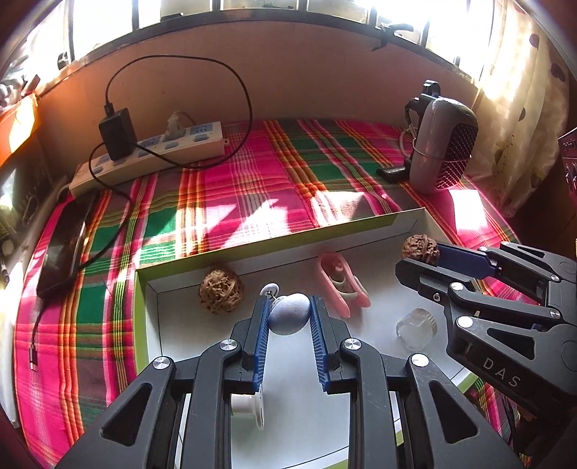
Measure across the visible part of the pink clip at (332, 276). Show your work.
True size ≈ 4.2 cm
Edge pixels: (319, 255), (351, 304)
Size in the image = √((351 − 319)² + (304 − 255)²) = 59 px
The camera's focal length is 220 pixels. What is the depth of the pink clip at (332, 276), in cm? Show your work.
Distance = focal length × true size ÷ size in the image = 220 × 4.2 ÷ 59 = 15.7 cm
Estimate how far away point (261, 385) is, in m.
0.114
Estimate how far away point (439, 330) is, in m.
0.143
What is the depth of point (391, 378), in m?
0.061
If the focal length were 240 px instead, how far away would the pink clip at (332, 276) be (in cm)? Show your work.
Distance = focal length × true size ÷ size in the image = 240 × 4.2 ÷ 59 = 17.1 cm
